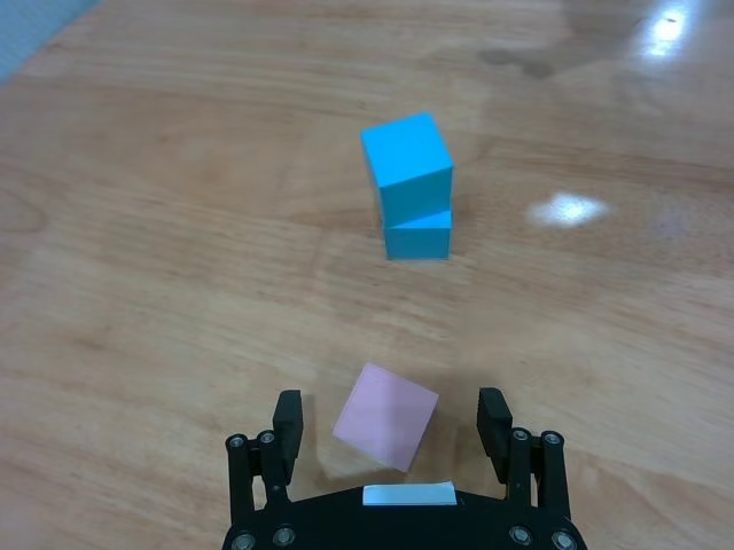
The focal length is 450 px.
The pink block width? Roughly 3.0 centimeters.
